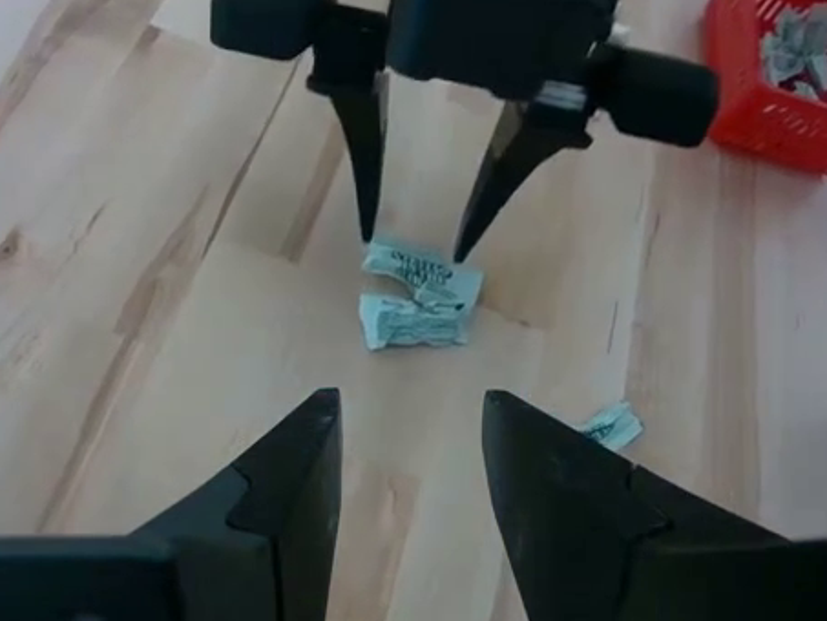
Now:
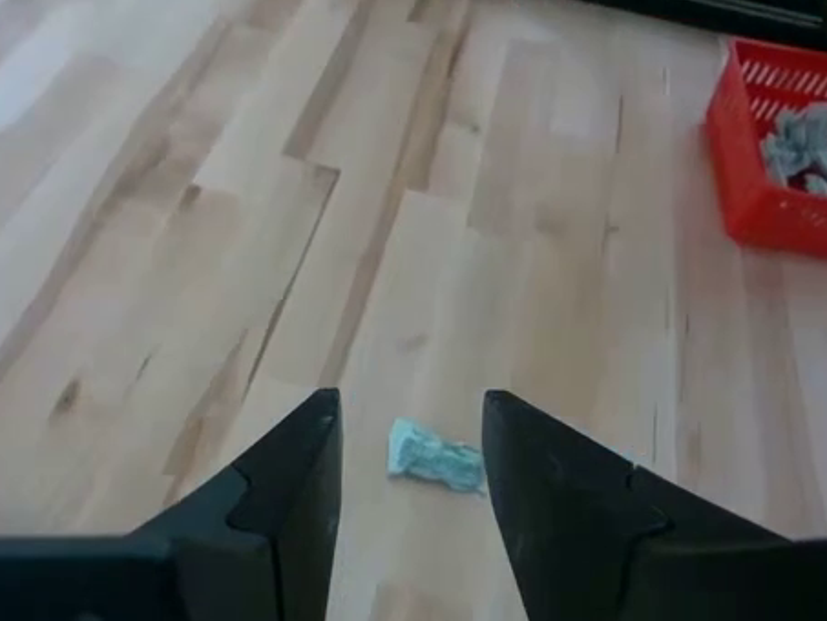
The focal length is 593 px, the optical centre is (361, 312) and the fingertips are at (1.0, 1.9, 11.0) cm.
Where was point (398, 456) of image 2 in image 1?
[375, 332]
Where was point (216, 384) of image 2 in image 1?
[172, 243]
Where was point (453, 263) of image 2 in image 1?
[431, 138]
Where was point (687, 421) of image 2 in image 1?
[644, 316]
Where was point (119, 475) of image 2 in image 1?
[66, 331]
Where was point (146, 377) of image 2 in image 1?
[97, 231]
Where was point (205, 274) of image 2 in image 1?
[162, 126]
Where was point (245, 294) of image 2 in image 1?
[206, 152]
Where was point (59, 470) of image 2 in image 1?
out of view
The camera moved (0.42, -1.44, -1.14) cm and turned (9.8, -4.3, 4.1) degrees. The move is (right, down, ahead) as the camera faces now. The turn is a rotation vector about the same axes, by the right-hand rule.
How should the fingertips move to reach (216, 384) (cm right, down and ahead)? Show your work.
Same point in image 1: (172, 243)
Lens distortion: small
Corrected for the turn = (172, 243) rotated by (-9.8, 4.3, -4.1) degrees = (220, 357)
Disparity in y = 357 - 384 = -27 px
Pixels from centre = 357 - 312 = 45 px
Depth = (focal length * move down - pixels from centre * move ahead) / disparity = (593 * (-1.44) - 45 * (-1.14)) / (-27) = (-853.92 - (-51.3)) / (-27) = -802.62 / (-27) = 29.7 cm
Right of the camera = (x - centre x) * depth / focal length = (216 - 361) * 29.7 / 593 = -7.3 cm
Down from the camera = (y - centre y) * depth / focal length = (384 - 312) * 29.7 / 593 = 3.6 cm
Offset = (right, down, depth) - fingertips = (-7.3, 3.6, 29.7) - (1.0, 1.9, 11.0) = (-8.3, 1.7, 18.7) cm
Would the fingertips close on that exact spot? no
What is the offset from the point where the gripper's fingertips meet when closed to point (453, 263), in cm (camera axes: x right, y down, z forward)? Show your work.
Same point in image 1: (431, 138)
Lens distortion: small
Corrected for the turn = (431, 138) rotated by (-9.8, 4.3, -4.1) degrees = (465, 237)
Disparity in y = 237 - 263 = -26 px
Pixels from centre = 237 - 312 = -75 px
Depth = (focal length * move down - pixels from centre * move ahead) / disparity = (593 * (-1.44) - (-75) * (-1.14)) / (-26) = (-853.92 - 85.5) / (-26) = -939.42 / (-26) = 36.1 cm
Right of the camera = (x - centre x) * depth / focal length = (453 - 361) * 36.1 / 593 = 5.6 cm
Down from the camera = (y - centre y) * depth / focal length = (263 - 312) * 36.1 / 593 = -3.0 cm
Offset = (right, down, depth) - fingertips = (5.6, -3.0, 36.1) - (1.0, 1.9, 11.0) = (4.6, -4.9, 25.1) cm
Would the fingertips close on that exact spot? no
